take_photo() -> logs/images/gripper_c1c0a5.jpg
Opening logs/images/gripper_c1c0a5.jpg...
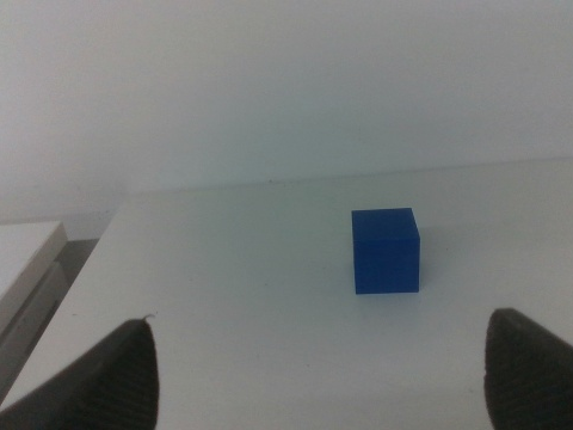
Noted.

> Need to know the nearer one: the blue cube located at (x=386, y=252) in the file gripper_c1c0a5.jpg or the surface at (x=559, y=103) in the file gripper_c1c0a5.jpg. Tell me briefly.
That would be the blue cube located at (x=386, y=252) in the file gripper_c1c0a5.jpg.
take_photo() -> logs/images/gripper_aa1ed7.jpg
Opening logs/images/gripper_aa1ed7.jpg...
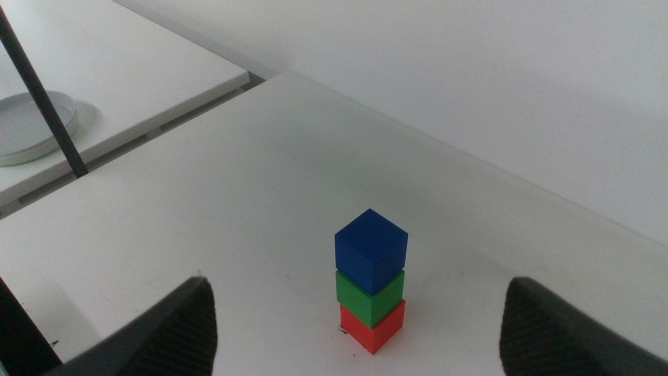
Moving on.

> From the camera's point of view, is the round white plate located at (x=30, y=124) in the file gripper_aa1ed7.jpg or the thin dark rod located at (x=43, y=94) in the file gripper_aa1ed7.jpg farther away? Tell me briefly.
It would be the round white plate.
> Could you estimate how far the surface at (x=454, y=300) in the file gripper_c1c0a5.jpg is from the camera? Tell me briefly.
409mm or so.
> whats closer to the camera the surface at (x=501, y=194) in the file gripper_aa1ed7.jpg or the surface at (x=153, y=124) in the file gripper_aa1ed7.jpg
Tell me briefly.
Looks like the surface at (x=501, y=194) in the file gripper_aa1ed7.jpg.
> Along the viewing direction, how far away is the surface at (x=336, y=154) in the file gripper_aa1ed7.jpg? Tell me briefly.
Looks like 761mm.
